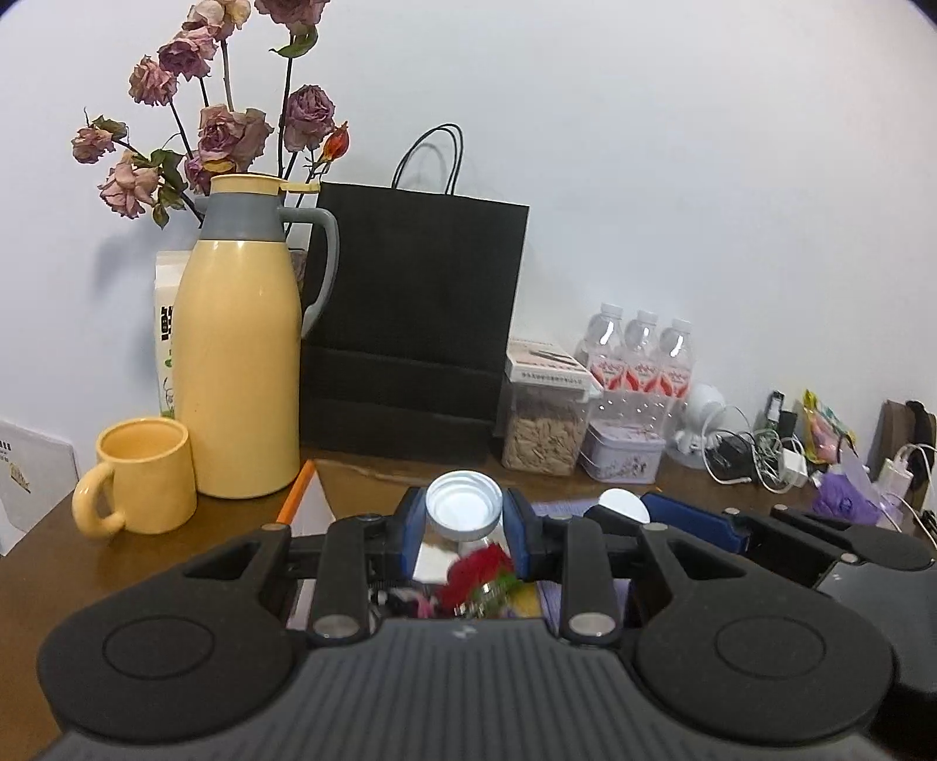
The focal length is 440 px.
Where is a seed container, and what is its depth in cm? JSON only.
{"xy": [545, 422], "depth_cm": 53.9}
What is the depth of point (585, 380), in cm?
49.6
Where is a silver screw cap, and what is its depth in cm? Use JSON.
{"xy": [464, 507], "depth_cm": 15.0}
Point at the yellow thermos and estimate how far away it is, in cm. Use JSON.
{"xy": [240, 363], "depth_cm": 35.9}
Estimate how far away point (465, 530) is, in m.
0.14
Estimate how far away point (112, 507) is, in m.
0.28
